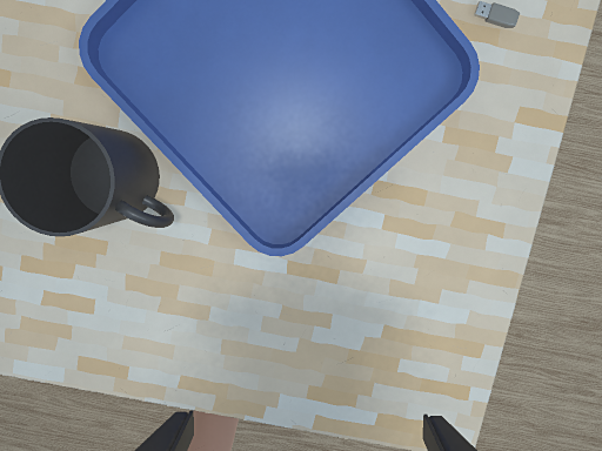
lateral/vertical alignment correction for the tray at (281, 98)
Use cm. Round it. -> 3 left / 14 up
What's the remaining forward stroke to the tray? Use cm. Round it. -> 29
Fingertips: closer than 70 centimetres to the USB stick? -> yes
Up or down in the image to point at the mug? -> up
